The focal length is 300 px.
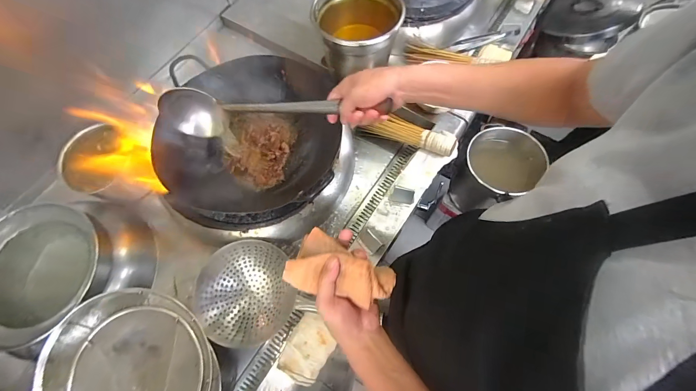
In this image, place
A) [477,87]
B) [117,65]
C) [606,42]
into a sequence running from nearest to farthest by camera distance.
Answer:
[477,87]
[117,65]
[606,42]

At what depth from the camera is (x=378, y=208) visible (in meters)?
0.76

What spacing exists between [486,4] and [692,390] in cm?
129.7

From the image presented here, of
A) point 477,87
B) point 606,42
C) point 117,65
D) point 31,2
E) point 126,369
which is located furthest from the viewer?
point 606,42

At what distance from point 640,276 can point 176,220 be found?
3.211 feet

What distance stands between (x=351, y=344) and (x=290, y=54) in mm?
894

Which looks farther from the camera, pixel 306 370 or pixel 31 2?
pixel 31 2

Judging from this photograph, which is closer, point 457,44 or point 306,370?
point 306,370

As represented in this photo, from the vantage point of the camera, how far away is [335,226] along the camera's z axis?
2.660 ft

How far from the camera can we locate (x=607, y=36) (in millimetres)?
1212

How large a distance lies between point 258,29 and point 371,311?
1.00 metres

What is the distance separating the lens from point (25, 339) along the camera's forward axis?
612mm

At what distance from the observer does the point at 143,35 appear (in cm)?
93.4

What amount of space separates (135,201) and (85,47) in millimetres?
473

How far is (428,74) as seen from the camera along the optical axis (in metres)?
0.43

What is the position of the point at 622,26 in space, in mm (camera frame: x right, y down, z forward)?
(1091, -673, 1181)

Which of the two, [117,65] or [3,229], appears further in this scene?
[117,65]

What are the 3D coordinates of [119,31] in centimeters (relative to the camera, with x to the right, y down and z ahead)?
(-68.8, -49.2, 89.3)

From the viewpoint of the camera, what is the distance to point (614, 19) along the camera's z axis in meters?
1.21

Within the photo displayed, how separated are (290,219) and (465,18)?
0.96 metres

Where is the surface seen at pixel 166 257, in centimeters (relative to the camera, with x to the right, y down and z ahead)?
(-52.1, 17.9, 85.3)

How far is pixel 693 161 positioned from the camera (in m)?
0.17

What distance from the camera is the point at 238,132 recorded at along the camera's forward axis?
0.78m
